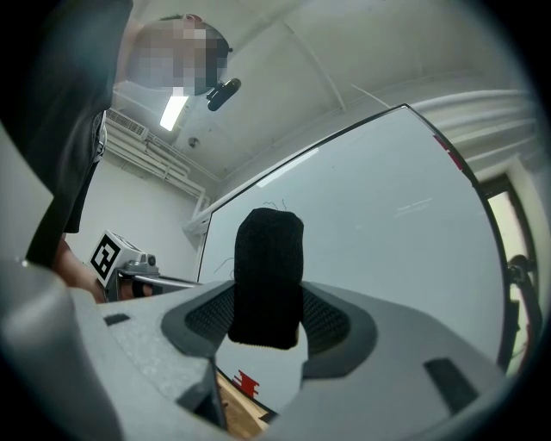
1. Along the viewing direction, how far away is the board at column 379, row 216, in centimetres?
Around 24.2 centimetres.
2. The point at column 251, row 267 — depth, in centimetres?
Estimated at 9.4 centimetres.
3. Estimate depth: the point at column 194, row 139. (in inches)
That's 65.3 inches.
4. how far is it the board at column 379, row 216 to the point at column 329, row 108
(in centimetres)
That's roughly 199.9 centimetres.
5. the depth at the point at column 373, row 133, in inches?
The camera is 11.8 inches from the point at column 373, row 133.
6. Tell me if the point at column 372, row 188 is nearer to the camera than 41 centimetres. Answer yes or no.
Yes
